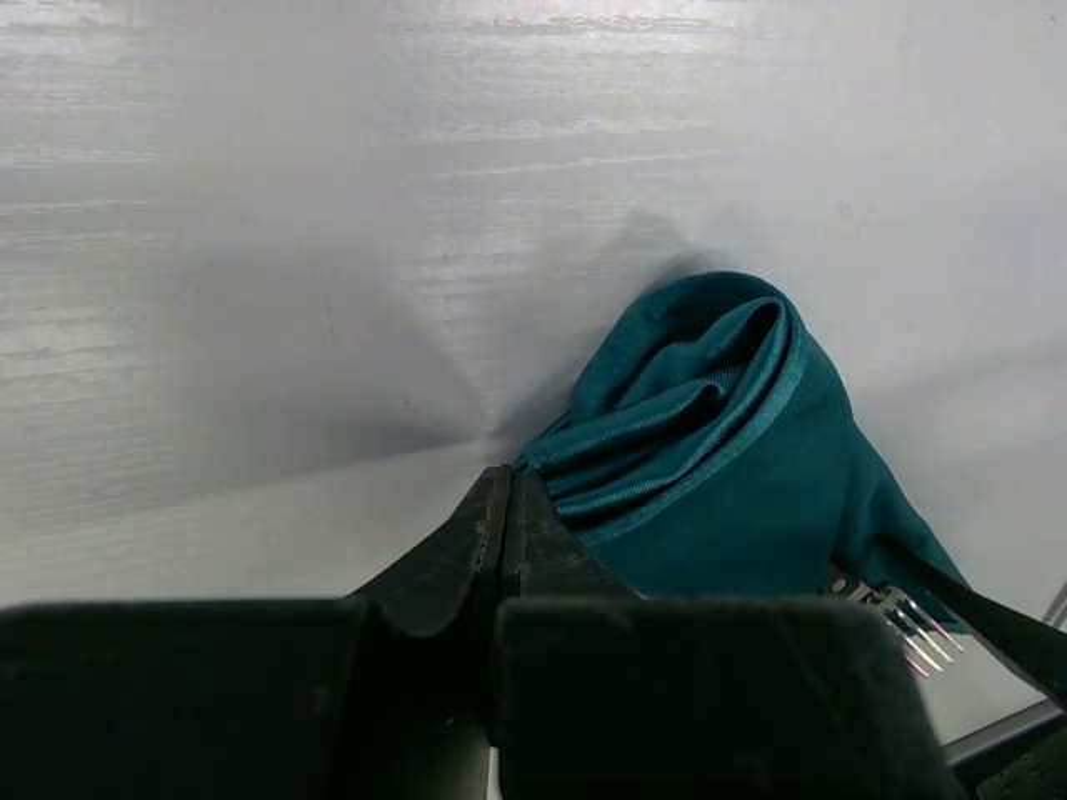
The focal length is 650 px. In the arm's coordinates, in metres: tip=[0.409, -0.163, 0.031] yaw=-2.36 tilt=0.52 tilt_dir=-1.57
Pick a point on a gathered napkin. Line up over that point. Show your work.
Gathered napkin: at (709, 462)
Spot straight below the gripper: (489, 443)
Gap right in the image: about 0.047 m
Gap up in the image: about -0.002 m
Image right, in the arm's axes = (cos(yaw), sin(yaw)) = (cos(-2.36), sin(-2.36)) = (-0.710, -0.704)
Image up, in the arm's axes = (-sin(yaw), cos(yaw)) = (0.704, -0.710)
Move = gap right * image right + gap up * image up = 0.047 * (-0.710, -0.704) + (-0.002) * (0.704, -0.710) = (-0.035, -0.032) m
Target = tip + move = (0.409, -0.163) + (-0.035, -0.032) = (0.374, -0.195) m
Distance to move = sqrt((-0.035)^2 + (-0.032)^2) = 0.047 m
Lined up before the move (within 0.02 m)? 0.047 >= 0.02, so no
